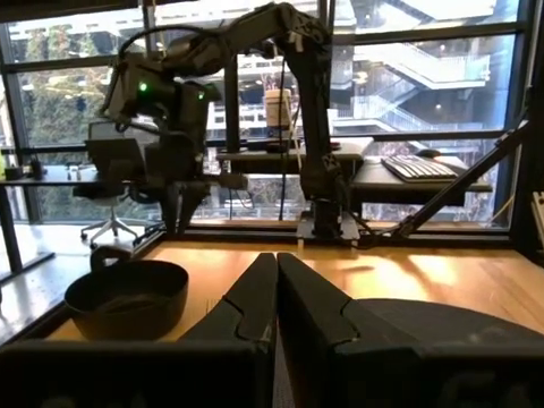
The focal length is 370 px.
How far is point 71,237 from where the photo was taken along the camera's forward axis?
11.186ft

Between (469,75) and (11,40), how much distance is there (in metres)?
4.108

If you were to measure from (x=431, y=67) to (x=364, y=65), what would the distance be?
20.85 inches

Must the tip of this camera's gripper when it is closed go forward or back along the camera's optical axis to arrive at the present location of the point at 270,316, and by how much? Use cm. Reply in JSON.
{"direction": "back", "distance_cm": 4.2}

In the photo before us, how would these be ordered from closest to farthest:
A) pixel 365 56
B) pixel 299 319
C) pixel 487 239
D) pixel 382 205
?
pixel 299 319 → pixel 487 239 → pixel 382 205 → pixel 365 56

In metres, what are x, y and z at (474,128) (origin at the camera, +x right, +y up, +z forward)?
(1.664, 0.622, 3.164)

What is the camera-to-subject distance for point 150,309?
1.403 feet

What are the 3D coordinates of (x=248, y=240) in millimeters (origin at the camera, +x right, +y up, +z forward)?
(-53, -82, 811)

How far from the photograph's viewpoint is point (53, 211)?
3559 mm

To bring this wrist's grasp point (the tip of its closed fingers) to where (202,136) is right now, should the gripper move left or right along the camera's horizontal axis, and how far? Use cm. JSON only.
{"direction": "left", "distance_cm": 9.5}

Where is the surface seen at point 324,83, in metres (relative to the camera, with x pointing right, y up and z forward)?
(0.094, 0.218, 0.675)

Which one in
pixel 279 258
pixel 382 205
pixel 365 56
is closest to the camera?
pixel 279 258

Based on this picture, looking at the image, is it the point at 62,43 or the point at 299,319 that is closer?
the point at 299,319

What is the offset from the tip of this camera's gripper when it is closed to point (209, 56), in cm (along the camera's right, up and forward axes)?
(-8.5, 21.6, 37.0)

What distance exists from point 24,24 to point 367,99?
3235 mm

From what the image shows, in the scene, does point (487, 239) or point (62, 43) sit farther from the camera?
point (62, 43)

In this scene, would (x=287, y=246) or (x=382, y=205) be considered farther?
(x=382, y=205)

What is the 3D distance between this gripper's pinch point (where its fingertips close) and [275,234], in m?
0.702

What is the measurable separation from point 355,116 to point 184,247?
2.703 m

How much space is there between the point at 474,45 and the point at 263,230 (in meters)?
3.000

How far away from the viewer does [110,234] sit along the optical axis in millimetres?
3403

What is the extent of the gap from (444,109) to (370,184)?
2.473m

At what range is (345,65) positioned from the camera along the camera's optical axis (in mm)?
3114

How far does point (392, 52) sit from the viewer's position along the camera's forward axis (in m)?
3.074

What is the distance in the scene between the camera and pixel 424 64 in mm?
3081

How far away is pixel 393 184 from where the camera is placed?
106.4 cm

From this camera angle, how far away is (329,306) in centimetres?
7.2
